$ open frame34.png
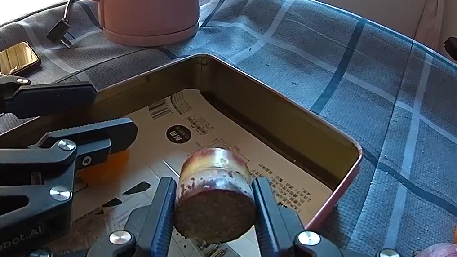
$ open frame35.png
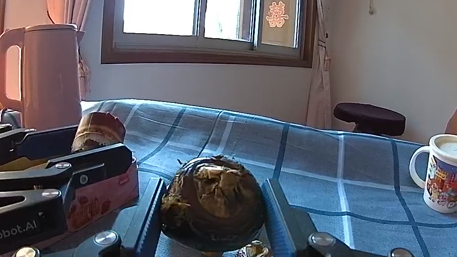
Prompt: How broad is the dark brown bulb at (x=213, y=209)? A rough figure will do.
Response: 0.04 m

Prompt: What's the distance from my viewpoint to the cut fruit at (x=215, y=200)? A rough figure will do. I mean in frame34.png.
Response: 0.09 m

